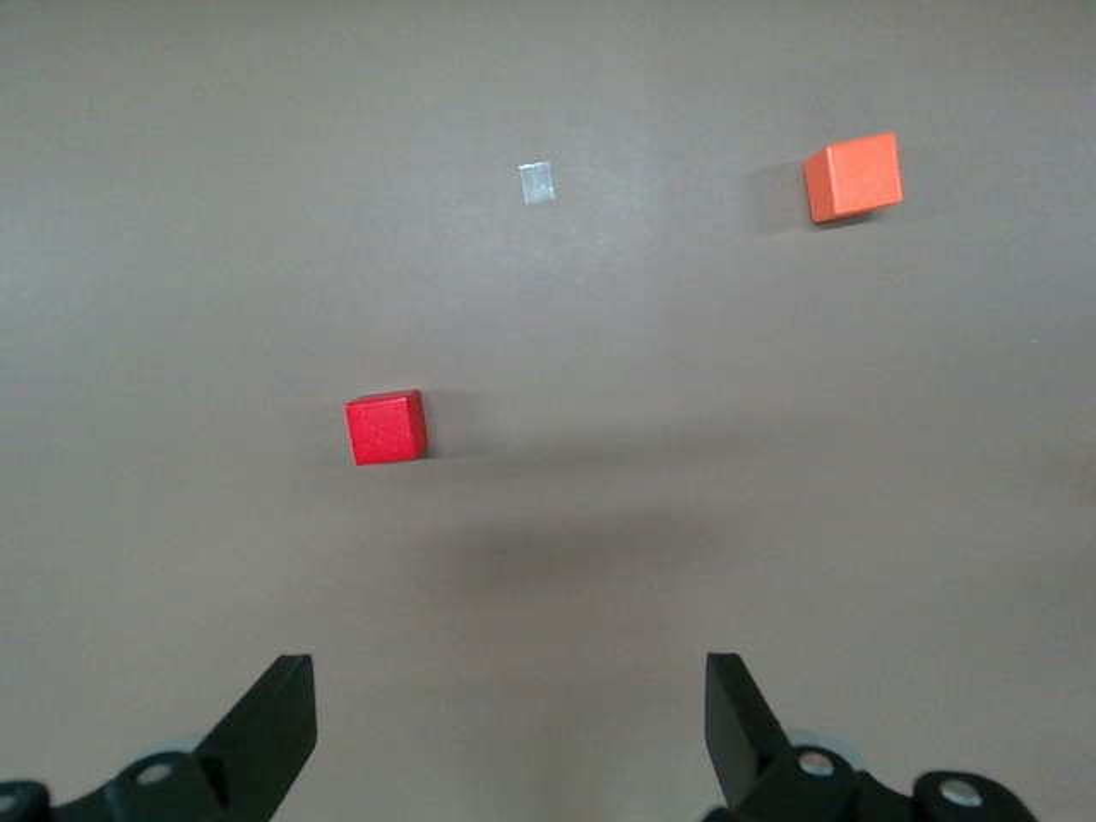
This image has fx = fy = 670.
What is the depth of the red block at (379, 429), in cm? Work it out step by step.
Actual size ~ 6.3 cm
Endpoints: (348, 434), (427, 422)
Size in pixels = sqrt((427 - 348)**2 + (434 - 422)**2) = 80 px
Distance = focal length * actual size / size in pixels = 670 * 6.3 / 80 = 52.8 cm
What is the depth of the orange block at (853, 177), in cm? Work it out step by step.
Actual size ~ 5.3 cm
Endpoints: (846, 140), (860, 214)
Size in pixels = sqrt((860 - 846)**2 + (214 - 140)**2) = 75 px
Distance = focal length * actual size / size in pixels = 670 * 5.3 / 75 = 47.3 cm
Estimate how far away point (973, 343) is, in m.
0.53
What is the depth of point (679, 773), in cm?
59.3
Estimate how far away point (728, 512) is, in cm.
55.4
